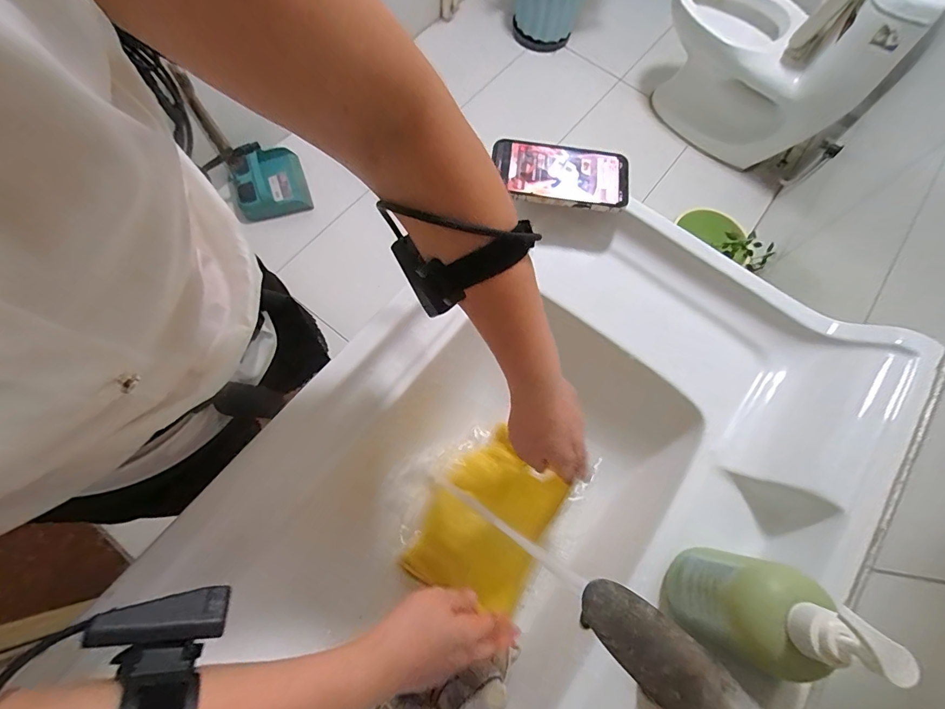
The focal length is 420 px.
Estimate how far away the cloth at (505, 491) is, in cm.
48.5
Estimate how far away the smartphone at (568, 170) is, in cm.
50.8
